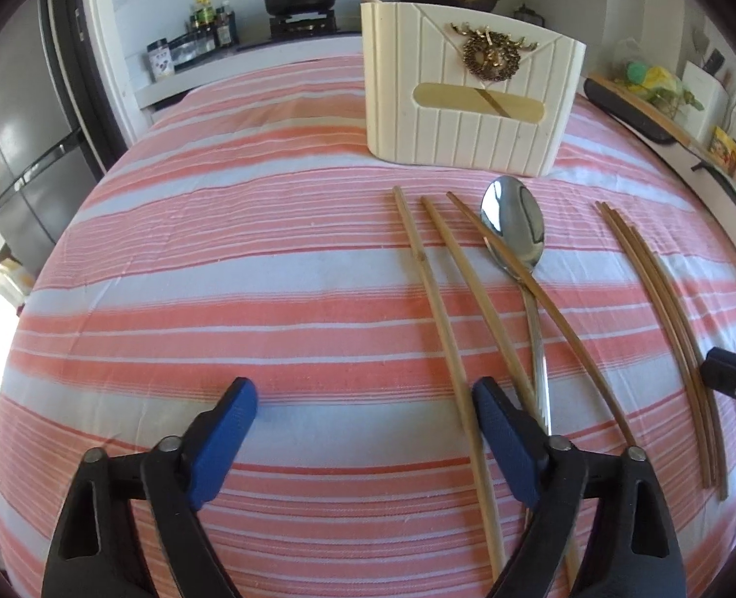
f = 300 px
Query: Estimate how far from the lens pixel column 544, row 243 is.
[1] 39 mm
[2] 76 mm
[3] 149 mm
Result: 3
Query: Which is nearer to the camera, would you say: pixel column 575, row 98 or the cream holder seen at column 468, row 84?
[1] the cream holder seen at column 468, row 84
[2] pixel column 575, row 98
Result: 1
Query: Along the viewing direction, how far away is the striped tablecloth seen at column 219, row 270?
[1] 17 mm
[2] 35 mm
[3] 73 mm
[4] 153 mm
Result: 4
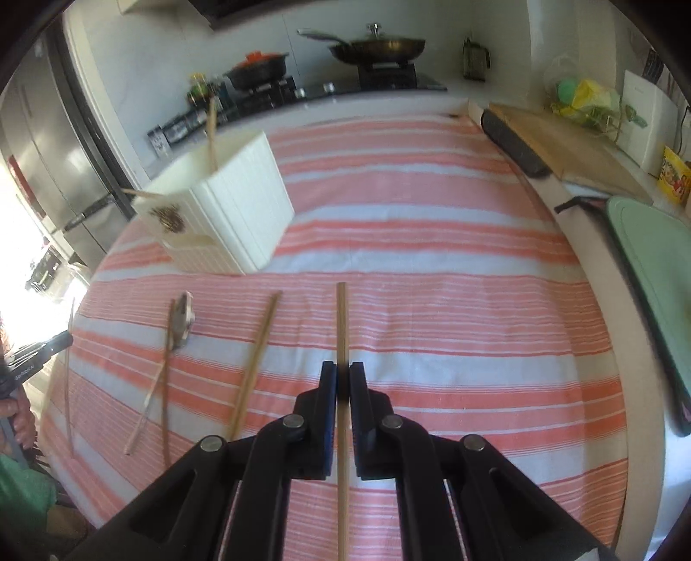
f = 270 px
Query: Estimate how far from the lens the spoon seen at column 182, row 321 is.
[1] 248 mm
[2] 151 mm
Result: 1
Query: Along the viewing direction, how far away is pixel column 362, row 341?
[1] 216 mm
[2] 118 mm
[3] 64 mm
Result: 1
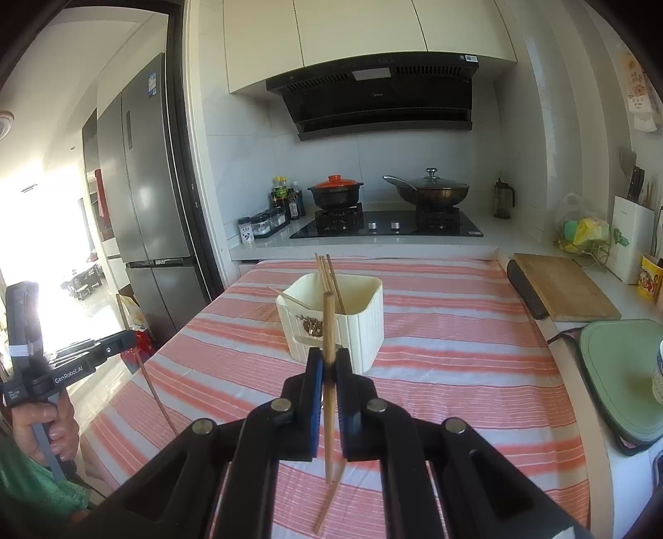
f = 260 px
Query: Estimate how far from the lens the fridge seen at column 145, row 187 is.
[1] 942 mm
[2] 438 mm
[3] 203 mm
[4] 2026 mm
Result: 1
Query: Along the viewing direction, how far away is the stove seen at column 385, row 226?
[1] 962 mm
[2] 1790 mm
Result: 1
